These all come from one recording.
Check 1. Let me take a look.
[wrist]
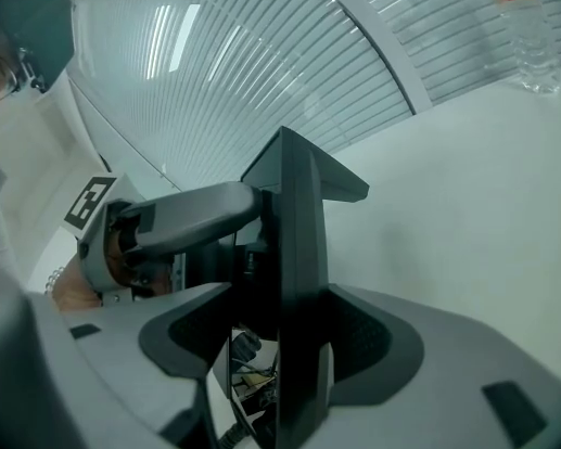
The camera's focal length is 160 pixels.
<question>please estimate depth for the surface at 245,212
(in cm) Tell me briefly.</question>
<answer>Estimated at 7.7cm.</answer>
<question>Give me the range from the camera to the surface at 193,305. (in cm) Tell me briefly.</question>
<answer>7.6cm, roughly.</answer>
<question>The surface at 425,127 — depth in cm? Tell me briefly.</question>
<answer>Roughly 16.4cm.</answer>
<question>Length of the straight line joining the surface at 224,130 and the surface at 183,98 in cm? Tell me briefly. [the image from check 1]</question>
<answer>approx 16.8cm</answer>
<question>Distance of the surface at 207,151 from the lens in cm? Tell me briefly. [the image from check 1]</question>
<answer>Close to 53.7cm.</answer>
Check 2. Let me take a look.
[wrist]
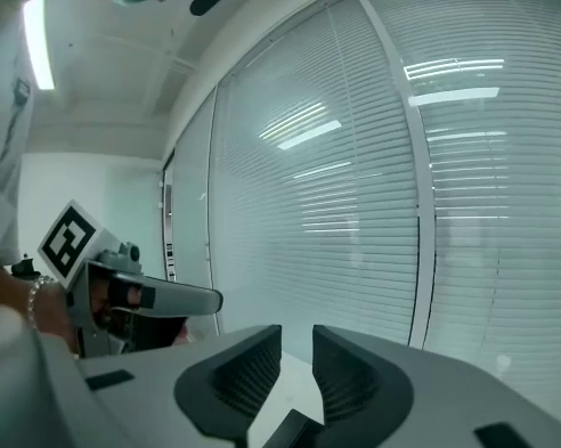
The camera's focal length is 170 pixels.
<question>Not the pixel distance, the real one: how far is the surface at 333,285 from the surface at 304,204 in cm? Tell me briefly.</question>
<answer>Around 28.3cm.</answer>
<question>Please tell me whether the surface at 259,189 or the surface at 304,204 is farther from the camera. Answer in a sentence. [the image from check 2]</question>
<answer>The more distant is the surface at 259,189.</answer>
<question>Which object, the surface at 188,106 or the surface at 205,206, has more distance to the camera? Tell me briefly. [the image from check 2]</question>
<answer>Farther: the surface at 188,106</answer>
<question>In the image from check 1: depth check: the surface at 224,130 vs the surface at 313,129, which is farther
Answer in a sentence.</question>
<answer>The surface at 224,130 is the farther one.</answer>
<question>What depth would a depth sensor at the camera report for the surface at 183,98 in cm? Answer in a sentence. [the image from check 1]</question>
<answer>It's 36.7cm away.</answer>
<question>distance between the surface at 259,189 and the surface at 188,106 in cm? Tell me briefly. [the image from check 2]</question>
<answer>About 195.5cm apart.</answer>
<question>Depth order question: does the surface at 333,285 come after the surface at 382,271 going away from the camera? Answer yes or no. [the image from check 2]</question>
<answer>yes</answer>
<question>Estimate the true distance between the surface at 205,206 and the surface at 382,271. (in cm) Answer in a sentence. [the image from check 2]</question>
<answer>That's roughly 114.7cm.</answer>
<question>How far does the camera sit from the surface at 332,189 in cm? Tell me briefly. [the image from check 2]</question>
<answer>50.9cm from the camera.</answer>
